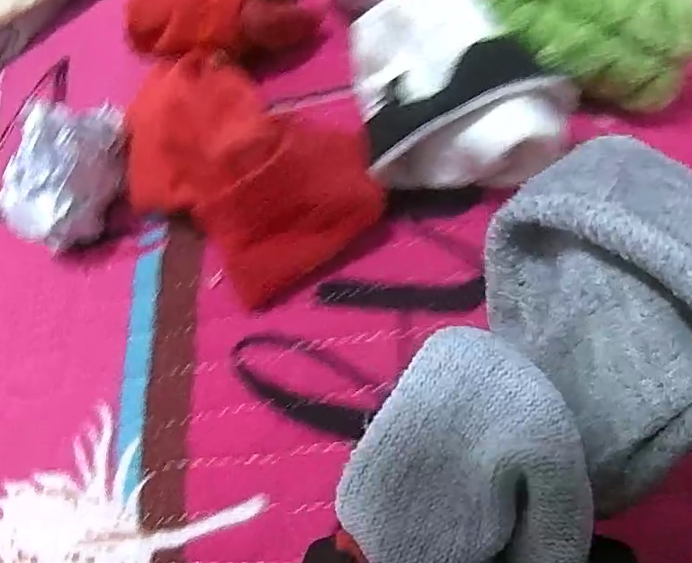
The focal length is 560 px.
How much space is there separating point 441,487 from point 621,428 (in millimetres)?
32

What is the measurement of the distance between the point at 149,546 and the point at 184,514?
0.064 feet

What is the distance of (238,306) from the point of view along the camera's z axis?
0.660 ft

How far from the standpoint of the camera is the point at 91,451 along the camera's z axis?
0.194m

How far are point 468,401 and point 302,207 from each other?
12.6cm

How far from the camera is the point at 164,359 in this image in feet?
0.657

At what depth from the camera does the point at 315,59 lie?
248mm

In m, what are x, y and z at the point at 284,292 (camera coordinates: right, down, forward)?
(-0.022, 0.004, 0.199)

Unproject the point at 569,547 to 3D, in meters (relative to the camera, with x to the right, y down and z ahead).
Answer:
(0.033, 0.041, 0.073)

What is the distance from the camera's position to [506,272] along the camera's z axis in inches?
3.78

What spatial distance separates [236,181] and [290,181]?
2.0 centimetres

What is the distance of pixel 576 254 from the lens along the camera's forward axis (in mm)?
86

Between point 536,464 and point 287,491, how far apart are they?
114 mm

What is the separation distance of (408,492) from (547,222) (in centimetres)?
4.9

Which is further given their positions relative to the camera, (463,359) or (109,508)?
(109,508)

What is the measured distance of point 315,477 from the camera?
16.9 centimetres

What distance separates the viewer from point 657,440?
0.079 m

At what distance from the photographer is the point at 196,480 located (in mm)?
179

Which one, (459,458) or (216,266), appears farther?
(216,266)

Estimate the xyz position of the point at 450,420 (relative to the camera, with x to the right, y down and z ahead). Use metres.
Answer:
(0.016, 0.021, 0.081)
